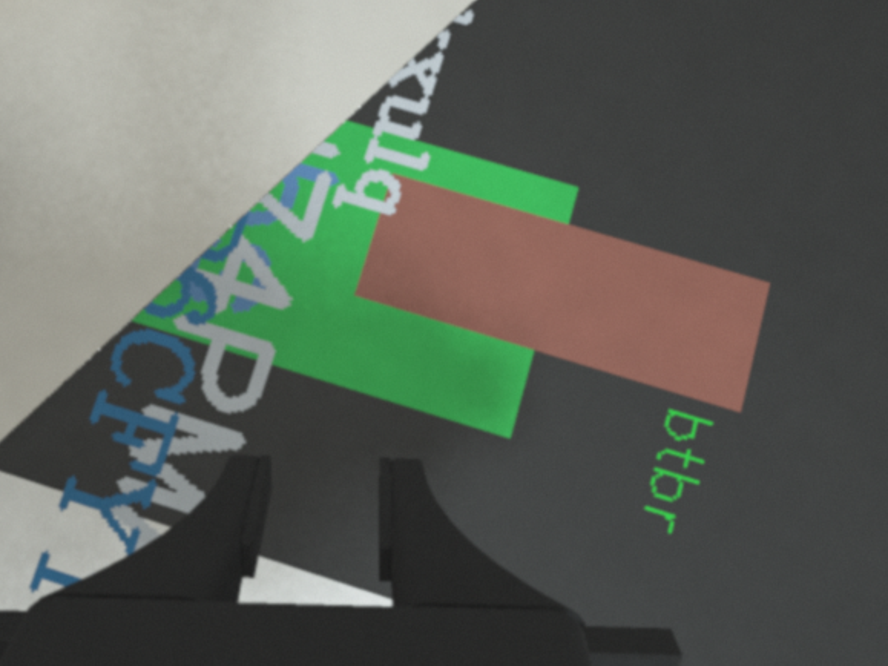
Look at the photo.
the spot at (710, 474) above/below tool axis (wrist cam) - 2 centimetres down
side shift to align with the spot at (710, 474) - 9 centimetres to the right
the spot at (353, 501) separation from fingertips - 4 centimetres
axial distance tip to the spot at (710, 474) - 3 centimetres
